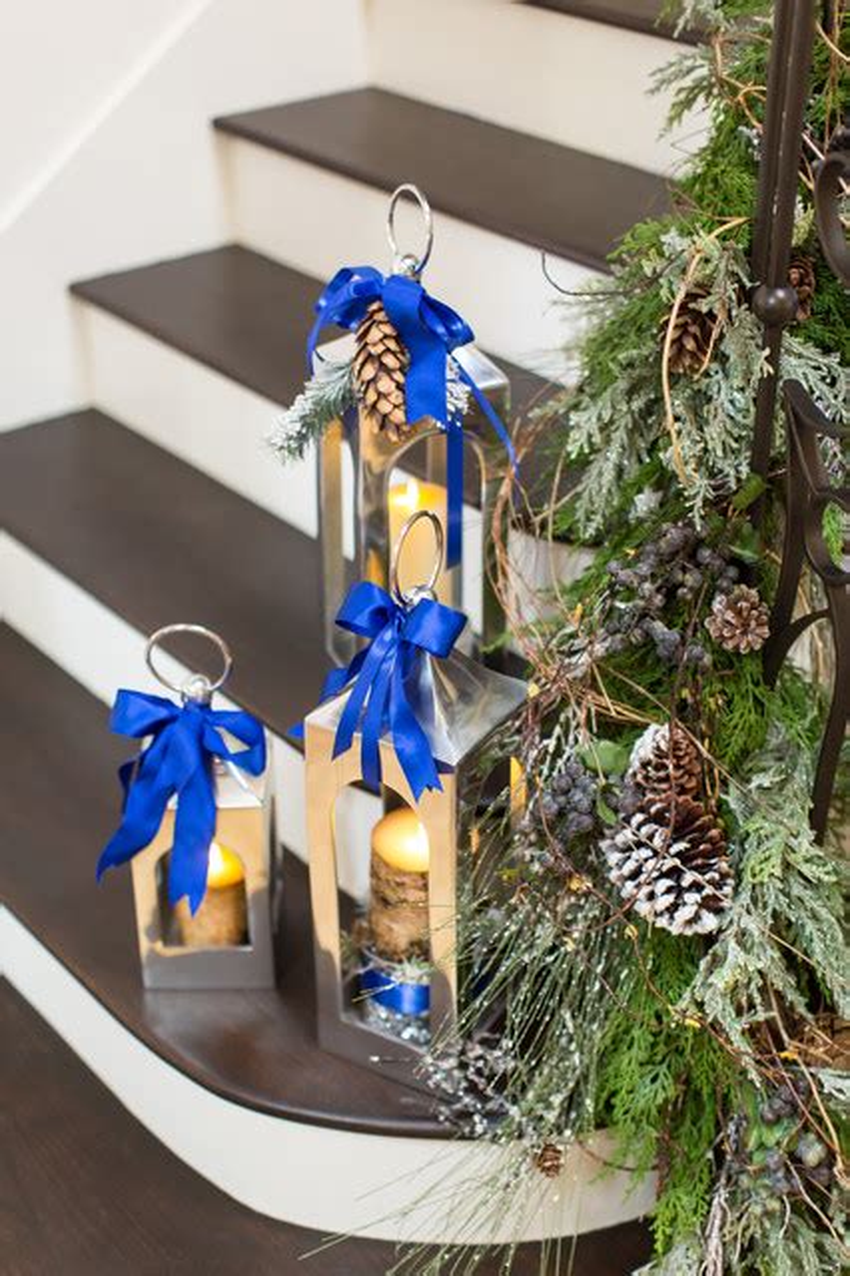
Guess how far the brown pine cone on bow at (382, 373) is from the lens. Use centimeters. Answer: 213.4 centimeters
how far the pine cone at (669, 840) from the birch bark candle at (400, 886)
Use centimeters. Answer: 31.4 centimeters
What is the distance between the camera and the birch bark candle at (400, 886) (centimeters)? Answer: 222.3 centimeters
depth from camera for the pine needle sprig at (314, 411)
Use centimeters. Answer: 217.7 centimeters
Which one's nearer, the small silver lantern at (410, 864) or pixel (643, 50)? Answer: the small silver lantern at (410, 864)
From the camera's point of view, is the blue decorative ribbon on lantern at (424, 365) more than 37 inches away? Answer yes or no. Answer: yes
